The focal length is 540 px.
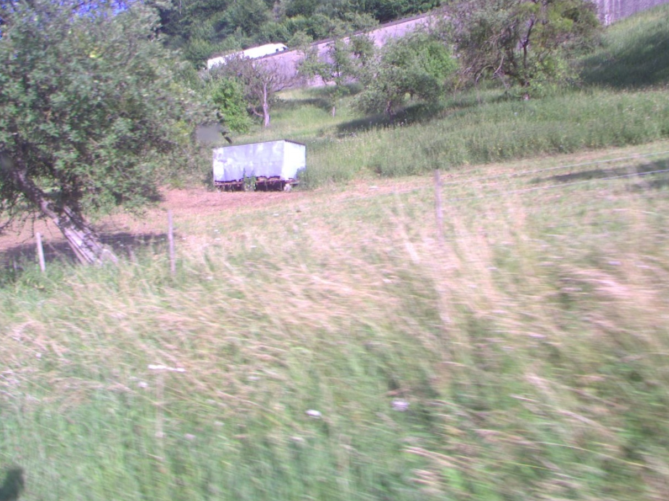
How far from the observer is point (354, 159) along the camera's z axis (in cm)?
3071

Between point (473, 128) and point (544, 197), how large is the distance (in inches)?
596

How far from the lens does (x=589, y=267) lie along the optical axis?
15.0 feet

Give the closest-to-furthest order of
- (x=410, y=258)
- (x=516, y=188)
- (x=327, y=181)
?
1. (x=410, y=258)
2. (x=516, y=188)
3. (x=327, y=181)

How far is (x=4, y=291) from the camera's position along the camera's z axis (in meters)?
8.35

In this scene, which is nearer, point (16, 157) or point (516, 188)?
point (16, 157)

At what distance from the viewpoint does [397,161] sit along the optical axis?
27.2 meters

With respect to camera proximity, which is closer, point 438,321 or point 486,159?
point 438,321

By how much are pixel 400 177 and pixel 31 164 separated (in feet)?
58.5

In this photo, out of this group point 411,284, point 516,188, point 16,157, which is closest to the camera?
point 411,284

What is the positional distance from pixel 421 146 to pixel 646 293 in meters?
25.8

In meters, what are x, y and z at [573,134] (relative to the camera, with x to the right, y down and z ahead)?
(10.29, -4.82, 23.19)

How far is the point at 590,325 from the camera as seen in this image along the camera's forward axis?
3.68 meters

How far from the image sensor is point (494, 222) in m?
11.1

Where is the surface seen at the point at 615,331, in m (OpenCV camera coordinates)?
(1.88, 0.52, 3.62)

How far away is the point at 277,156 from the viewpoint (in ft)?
92.1

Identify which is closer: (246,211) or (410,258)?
(410,258)

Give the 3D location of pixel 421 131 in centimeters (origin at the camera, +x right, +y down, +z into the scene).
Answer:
(506, -666, 3127)

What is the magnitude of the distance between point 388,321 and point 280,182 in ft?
81.4

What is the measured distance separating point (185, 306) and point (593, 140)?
71.5 feet

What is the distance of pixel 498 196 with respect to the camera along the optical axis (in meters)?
15.1

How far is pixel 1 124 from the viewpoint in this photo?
24.2 ft

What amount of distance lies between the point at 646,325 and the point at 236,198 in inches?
991
